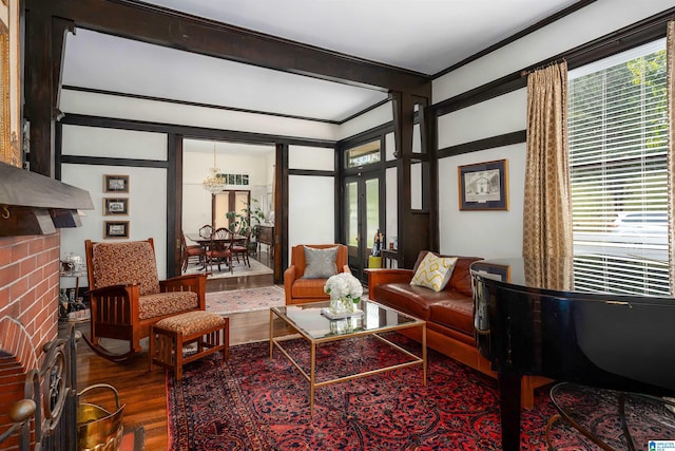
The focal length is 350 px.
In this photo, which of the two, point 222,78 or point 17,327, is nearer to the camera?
point 17,327

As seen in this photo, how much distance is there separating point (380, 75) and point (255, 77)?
1.70 m

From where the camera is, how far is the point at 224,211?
11305 millimetres

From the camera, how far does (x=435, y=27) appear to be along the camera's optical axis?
351cm

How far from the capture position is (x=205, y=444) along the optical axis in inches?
79.7

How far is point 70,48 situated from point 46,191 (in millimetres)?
4016

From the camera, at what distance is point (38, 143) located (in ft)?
8.81

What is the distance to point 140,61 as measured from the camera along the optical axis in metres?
4.30

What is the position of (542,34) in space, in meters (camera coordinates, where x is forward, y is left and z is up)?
(3.40, -1.97, 1.83)

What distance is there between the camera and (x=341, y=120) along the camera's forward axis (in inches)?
276

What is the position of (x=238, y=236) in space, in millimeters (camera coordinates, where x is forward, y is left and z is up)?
(9977, 2779, -297)

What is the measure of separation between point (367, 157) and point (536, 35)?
334 cm

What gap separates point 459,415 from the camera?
2.29 metres

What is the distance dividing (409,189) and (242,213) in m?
7.89

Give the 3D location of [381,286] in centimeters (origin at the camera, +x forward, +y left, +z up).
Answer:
(406, -50, -70)

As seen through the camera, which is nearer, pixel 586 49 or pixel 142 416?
pixel 142 416

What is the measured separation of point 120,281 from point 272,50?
9.27 ft

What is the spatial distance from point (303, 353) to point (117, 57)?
13.2ft

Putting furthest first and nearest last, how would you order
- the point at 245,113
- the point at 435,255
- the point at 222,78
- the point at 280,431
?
the point at 245,113
the point at 222,78
the point at 435,255
the point at 280,431

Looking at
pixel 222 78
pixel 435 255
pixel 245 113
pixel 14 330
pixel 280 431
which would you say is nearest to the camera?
pixel 14 330

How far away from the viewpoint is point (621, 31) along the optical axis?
2773 millimetres

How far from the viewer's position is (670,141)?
242cm

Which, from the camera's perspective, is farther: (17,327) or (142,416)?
(142,416)
